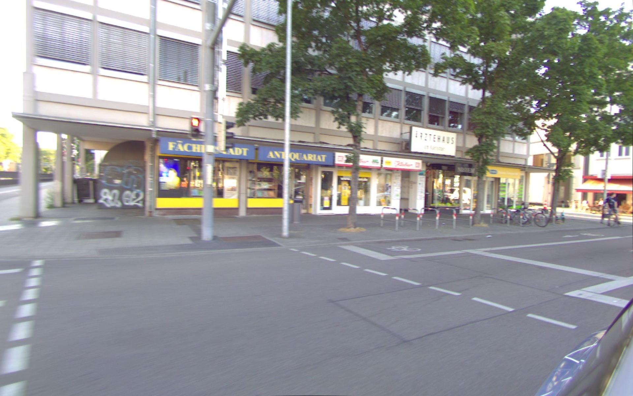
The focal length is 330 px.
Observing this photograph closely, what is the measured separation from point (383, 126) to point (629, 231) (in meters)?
12.3

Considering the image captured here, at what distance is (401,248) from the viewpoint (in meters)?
8.84

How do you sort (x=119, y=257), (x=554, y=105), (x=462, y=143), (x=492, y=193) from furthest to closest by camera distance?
1. (x=492, y=193)
2. (x=462, y=143)
3. (x=554, y=105)
4. (x=119, y=257)

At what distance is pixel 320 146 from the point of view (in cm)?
1384

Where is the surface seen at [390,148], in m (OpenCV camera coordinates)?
(4.32, -2.40, 18.00)

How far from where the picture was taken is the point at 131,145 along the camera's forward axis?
16.0 metres

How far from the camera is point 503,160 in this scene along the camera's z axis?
74.3ft

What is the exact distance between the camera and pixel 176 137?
11.3m

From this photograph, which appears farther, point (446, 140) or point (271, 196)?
point (446, 140)

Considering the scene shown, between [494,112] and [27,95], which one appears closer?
[27,95]

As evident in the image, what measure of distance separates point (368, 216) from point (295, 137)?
195 inches

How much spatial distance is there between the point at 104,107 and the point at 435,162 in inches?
672

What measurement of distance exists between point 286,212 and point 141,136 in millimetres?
6528

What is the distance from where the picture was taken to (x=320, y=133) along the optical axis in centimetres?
1580

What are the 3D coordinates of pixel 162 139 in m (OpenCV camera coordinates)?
(-5.08, -1.77, 11.09)

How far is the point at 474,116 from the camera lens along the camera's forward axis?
45.6ft

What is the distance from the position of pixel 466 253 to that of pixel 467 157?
1137 cm

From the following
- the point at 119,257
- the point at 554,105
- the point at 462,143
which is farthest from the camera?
the point at 462,143

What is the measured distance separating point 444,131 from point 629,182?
26.9 m

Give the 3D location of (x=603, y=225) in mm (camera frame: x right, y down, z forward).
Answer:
(15211, 1593, 17066)

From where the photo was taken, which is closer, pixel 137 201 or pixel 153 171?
pixel 153 171

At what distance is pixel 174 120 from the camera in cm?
1282

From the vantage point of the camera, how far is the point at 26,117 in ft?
30.3
